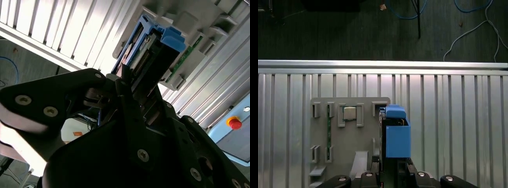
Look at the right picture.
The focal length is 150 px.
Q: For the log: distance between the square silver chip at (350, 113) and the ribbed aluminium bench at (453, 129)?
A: Approximately 286 mm.
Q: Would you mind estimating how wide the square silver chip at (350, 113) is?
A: I'd say 31 mm.
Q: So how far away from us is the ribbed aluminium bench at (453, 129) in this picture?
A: Maybe 428 mm.
